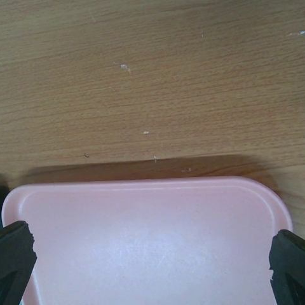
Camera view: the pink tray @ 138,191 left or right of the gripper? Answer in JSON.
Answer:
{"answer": "left"}
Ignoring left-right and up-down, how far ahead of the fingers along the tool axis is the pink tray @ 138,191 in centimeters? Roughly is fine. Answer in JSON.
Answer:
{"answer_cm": 8}
